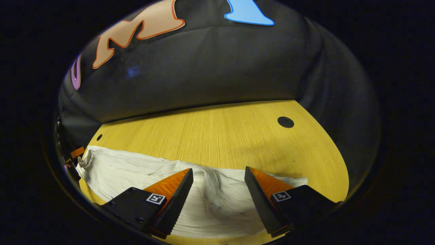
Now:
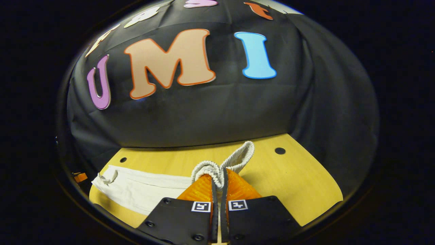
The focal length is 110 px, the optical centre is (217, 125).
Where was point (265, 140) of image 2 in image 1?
[263, 105]
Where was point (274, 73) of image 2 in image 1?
[270, 22]
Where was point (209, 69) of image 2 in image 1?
[176, 18]
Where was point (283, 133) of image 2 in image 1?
[289, 99]
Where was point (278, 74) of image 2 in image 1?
[277, 23]
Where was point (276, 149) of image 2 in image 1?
[280, 119]
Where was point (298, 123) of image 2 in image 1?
[309, 88]
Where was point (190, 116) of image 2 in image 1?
[155, 73]
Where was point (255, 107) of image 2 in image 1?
[246, 55]
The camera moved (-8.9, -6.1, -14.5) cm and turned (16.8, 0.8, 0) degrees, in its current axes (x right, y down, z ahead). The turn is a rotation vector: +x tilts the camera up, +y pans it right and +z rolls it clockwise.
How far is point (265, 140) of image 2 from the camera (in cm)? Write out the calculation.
Match in image 1: (263, 105)
Lens distortion: small
With the camera's turn undone = (263, 105) rotated by (-16.8, -0.8, 0) degrees = (261, 138)
Parallax in x = 261 - 265 = -4 px, too small to triangulate
Estimated depth: about 52.8 cm
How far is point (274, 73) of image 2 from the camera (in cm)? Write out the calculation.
Match in image 1: (270, 22)
Lens distortion: too large to triangulate
Estimated depth: about 40.8 cm
